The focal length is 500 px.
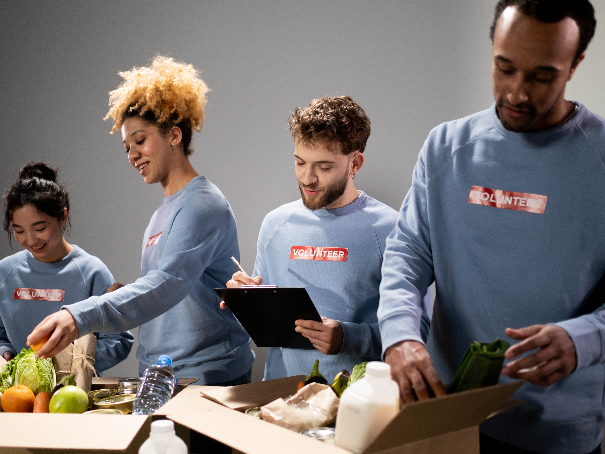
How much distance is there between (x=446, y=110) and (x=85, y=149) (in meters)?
1.94

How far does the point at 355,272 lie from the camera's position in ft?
5.16

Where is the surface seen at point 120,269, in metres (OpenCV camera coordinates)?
(-0.99, 0.23, 2.70)

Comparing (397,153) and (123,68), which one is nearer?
(397,153)

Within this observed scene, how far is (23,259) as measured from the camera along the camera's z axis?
214cm

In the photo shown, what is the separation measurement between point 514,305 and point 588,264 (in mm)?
175

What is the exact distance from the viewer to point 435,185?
1236 mm

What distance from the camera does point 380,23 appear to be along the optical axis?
2.17 metres

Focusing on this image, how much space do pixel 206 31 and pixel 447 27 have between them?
3.93 ft

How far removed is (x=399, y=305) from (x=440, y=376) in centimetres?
33

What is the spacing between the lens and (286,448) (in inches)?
34.1

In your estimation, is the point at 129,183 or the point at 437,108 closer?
the point at 437,108

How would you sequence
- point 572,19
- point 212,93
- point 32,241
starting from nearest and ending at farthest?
point 572,19
point 32,241
point 212,93

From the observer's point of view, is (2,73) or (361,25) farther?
(2,73)

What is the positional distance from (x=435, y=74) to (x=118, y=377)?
69.8 inches

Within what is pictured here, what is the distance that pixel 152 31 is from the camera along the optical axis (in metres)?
2.64

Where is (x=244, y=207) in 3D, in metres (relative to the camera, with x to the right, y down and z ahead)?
(-0.28, -0.10, 2.45)

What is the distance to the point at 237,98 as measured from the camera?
8.08ft

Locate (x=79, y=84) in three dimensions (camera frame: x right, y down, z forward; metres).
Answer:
(-1.25, -0.80, 2.78)

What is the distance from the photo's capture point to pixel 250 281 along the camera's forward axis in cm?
156

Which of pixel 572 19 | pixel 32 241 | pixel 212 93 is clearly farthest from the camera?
pixel 212 93

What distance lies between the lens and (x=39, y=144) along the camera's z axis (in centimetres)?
283

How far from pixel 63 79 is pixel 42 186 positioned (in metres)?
0.99
